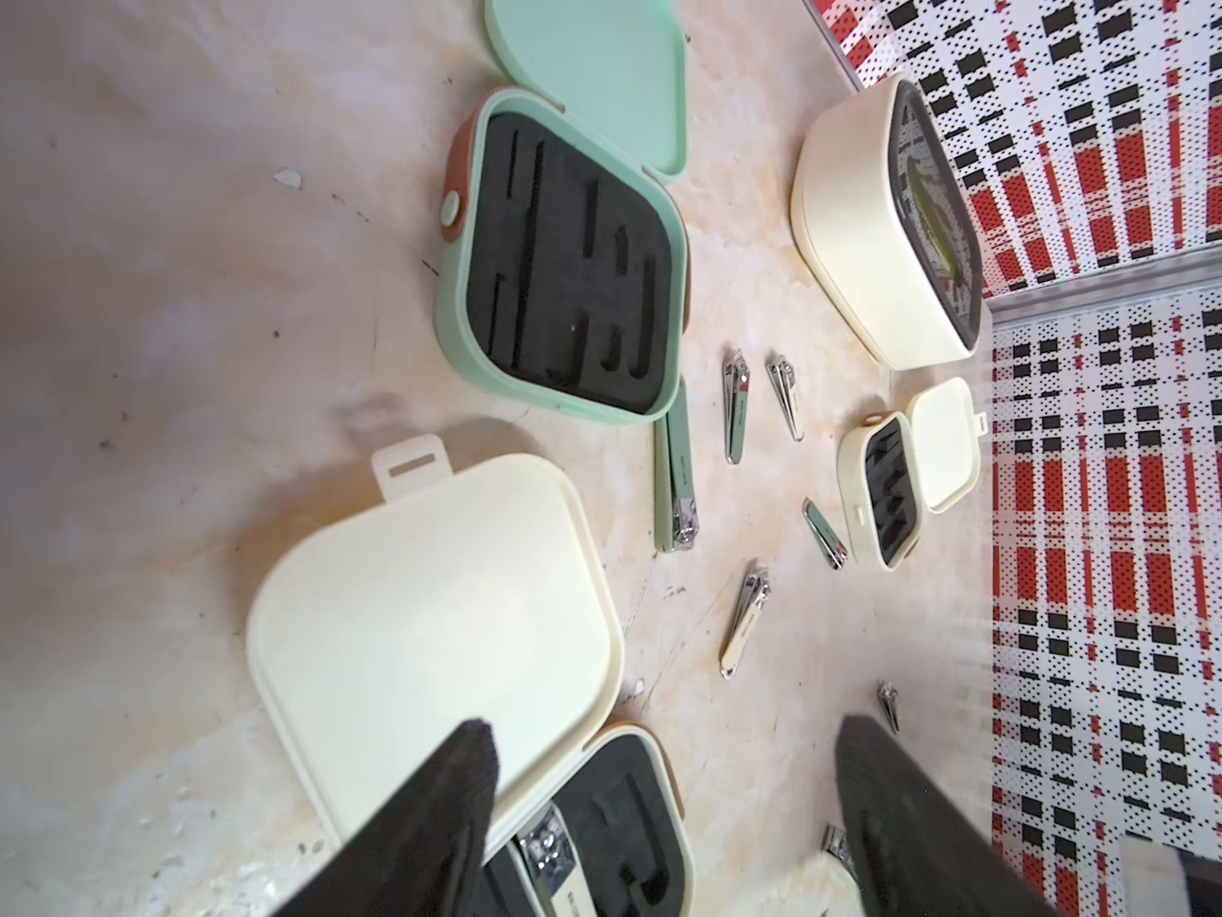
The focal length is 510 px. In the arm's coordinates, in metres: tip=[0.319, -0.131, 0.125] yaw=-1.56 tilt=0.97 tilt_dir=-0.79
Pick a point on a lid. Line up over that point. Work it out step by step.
Lid: pixel (435, 616)
Going straight down, the gripper lands at: (421, 651)
Error right in the picture ≈ 0.004 m
Error up in the picture ≈ 0.010 m
Picture right, in the arm's axes = (cos(yaw), sin(yaw)) = (cos(-1.56), sin(-1.56)) = (0.011, -1.000)
Picture up, in the arm's axes = (-sin(yaw), cos(yaw)) = (1.000, 0.011)
Move = error right · picture right + error up · picture up = 0.004 · (0.011, -1.000) + 0.010 · (1.000, 0.011) = (0.010, -0.004) m
Target = tip + move = (0.319, -0.131) + (0.010, -0.004) = (0.329, -0.135) m
Length of the move = √(0.010² + (-0.004)²) = 0.011 m
Lined up before moving (within 0.02 m)? 0.011 < 0.02, so yes
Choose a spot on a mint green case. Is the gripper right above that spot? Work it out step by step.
Mint green case: pixel (598, 55)
Going straight down, the gripper lands at: (421, 651)
Error right in the picture ≈ 0.056 m
Error up in the picture ≈ 0.235 m
Picture right, in the arm's axes = (cos(yaw), sin(yaw)) = (cos(-1.56), sin(-1.56)) = (0.011, -1.000)
Picture up, in the arm's axes = (-sin(yaw), cos(yaw)) = (1.000, 0.011)
Move = error right · picture right + error up · picture up = 0.056 · (0.011, -1.000) + 0.235 · (1.000, 0.011) = (0.236, -0.053) m
Target = tip + move = (0.319, -0.131) + (0.236, -0.053) = (0.555, -0.184) m
Length of the move = √(0.236² + (-0.053)²) = 0.242 m
Lined up (within 0.02 m)? 0.242 ≥ 0.02, so no
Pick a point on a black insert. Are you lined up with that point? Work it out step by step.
Black insert: pixel (573, 246)
Going straight down, the gripper lands at: (421, 651)
Error right in the picture ≈ 0.048 m
Error up in the picture ≈ 0.147 m
Picture right, in the arm's axes = (cos(yaw), sin(yaw)) = (cos(-1.56), sin(-1.56)) = (0.011, -1.000)
Picture up, in the arm's axes = (-sin(yaw), cos(yaw)) = (1.000, 0.011)
Move = error right · picture right + error up · picture up = 0.048 · (0.011, -1.000) + 0.147 · (1.000, 0.011) = (0.148, -0.046) m
Target = tip + move = (0.319, -0.131) + (0.148, -0.046) = (0.467, -0.177) m
Length of the move = √(0.148² + (-0.046)²) = 0.155 m
Lined up (within 0.02 m)? 0.155 ≥ 0.02, so no
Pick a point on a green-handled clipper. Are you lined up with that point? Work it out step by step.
Green-handled clipper: pixel (674, 501)
Going straight down, the gripper lands at: (421, 651)
Error right in the picture ≈ 0.111 m
Error up in the picture ≈ 0.050 m
Picture right, in the arm's axes = (cos(yaw), sin(yaw)) = (cos(-1.56), sin(-1.56)) = (0.011, -1.000)
Picture up, in the arm's axes = (-sin(yaw), cos(yaw)) = (1.000, 0.011)
Move = error right · picture right + error up · picture up = 0.111 · (0.011, -1.000) + 0.050 · (1.000, 0.011) = (0.051, -0.110) m
Target = tip + move = (0.319, -0.131) + (0.051, -0.110) = (0.370, -0.241) m
Length of the move = √(0.051² + (-0.110)²) = 0.121 m
Lined up (within 0.02 m)? 0.121 ≥ 0.02, so no
